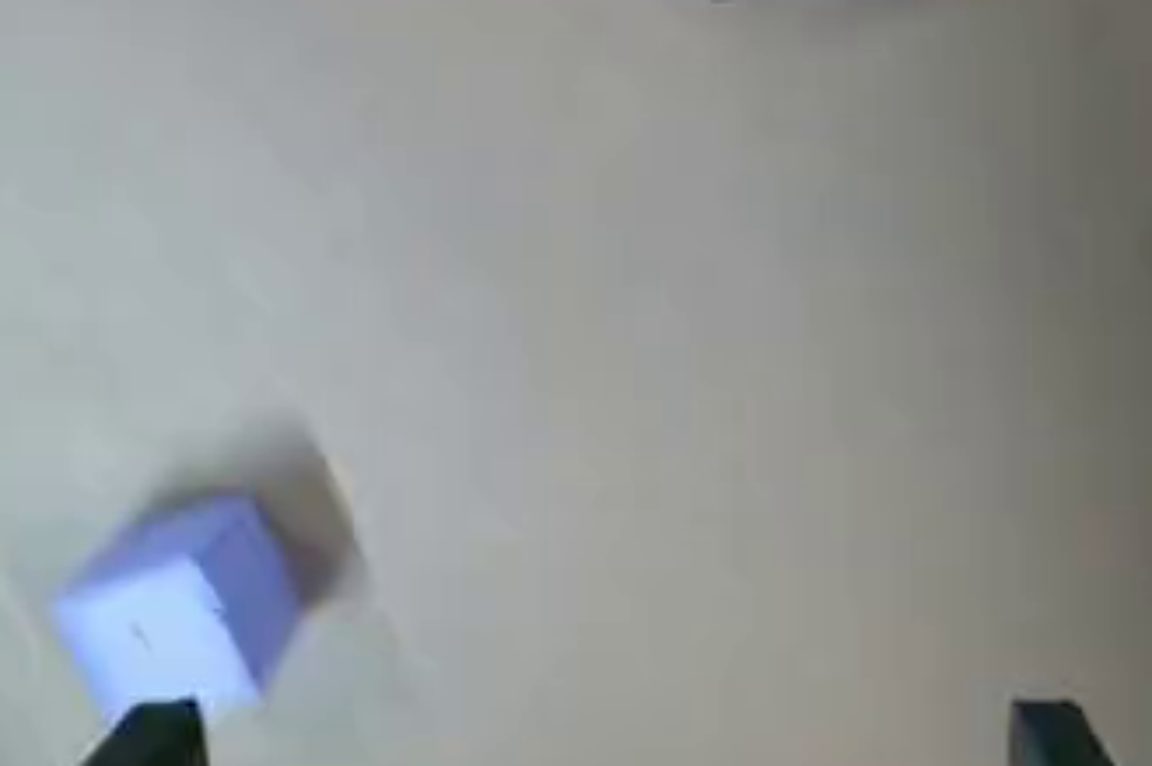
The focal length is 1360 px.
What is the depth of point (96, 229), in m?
0.523
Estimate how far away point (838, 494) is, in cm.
53.8
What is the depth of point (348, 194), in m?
0.518
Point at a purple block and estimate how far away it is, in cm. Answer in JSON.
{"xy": [180, 596], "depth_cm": 48.8}
